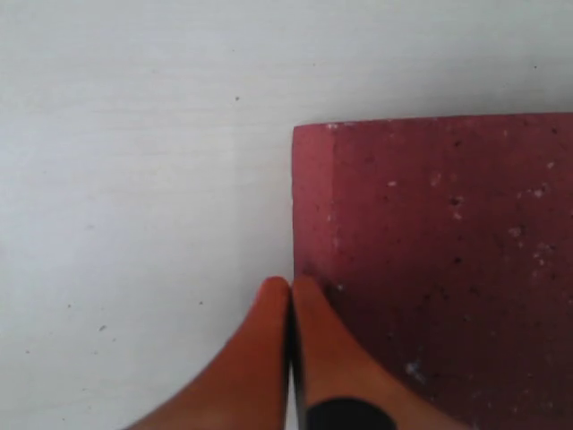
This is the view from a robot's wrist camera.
Give the depth of the point at (294, 353) relative to the camera.
=> 10.0cm
I need the actual distance from the point at (151, 282) to the point at (116, 168), not the on-screen one.
=> 4.1cm
Quick sanity check: the point at (209, 217) more than 20cm out from the camera?
=> No
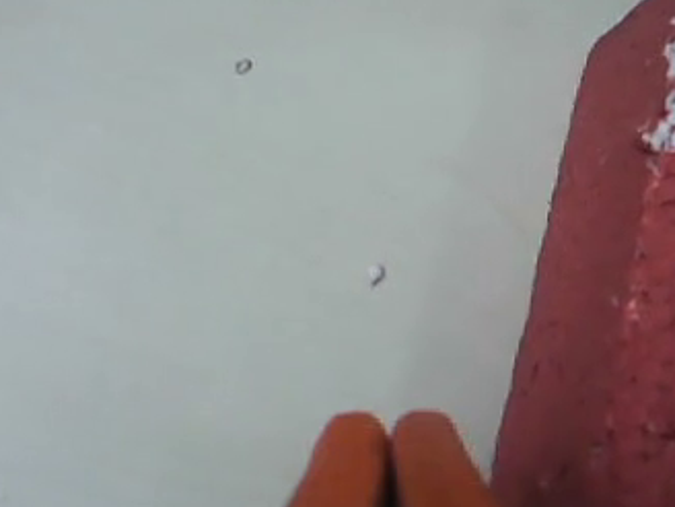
Give the depth of the point at (575, 87) relative to the camera.
=> 21.4cm
I need the actual distance from the point at (173, 479) to the point at (400, 50), not the on-screen one.
=> 9.7cm
Quick sanity check: the point at (649, 318) more than 6.6cm out from the camera?
=> Yes
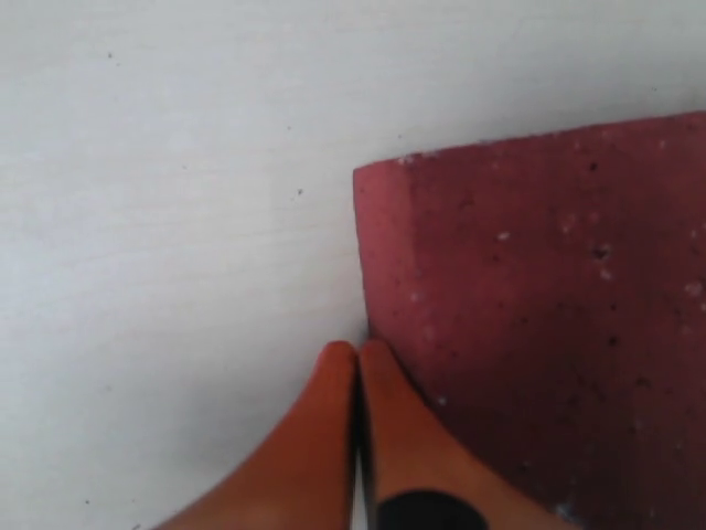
Give the depth of the point at (628, 329) relative to the camera.
=> 9.7cm
I need the actual distance from the point at (628, 329) to the point at (437, 254), not the on-screen one.
=> 3.7cm
Quick sanity check: the point at (437, 254) more than 5cm out from the camera?
=> Yes
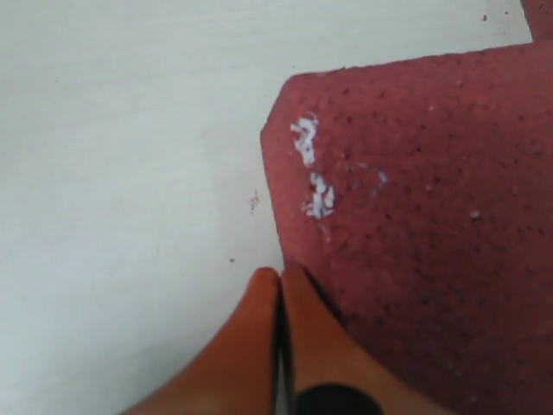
Give the depth of the point at (457, 224) relative to the camera.
=> 10.2cm
I need the actual distance from the point at (385, 250) to the point at (540, 341), not the on-screen one.
=> 4.3cm
Quick sanity check: the point at (385, 250) more than 23cm out from the camera?
=> No
